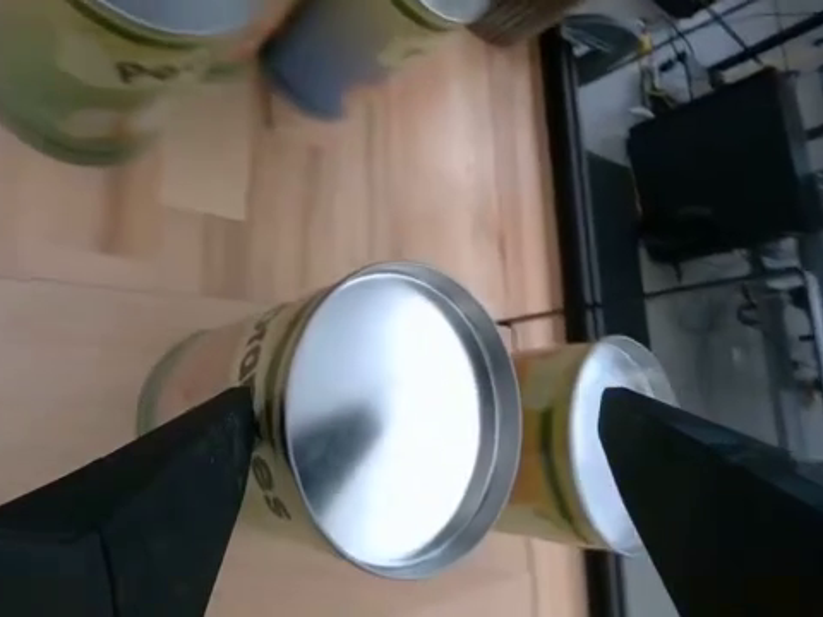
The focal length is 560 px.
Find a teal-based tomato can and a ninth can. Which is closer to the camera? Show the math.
Teal-based tomato can: at (91, 62), depth ≈ 16.1 cm
Ninth can: at (374, 365), depth ≈ 12.6 cm
Depths: 12.6 < 16.1
Closer to the camera: ninth can
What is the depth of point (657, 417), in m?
0.089
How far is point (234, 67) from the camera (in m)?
0.271
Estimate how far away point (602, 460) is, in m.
0.168
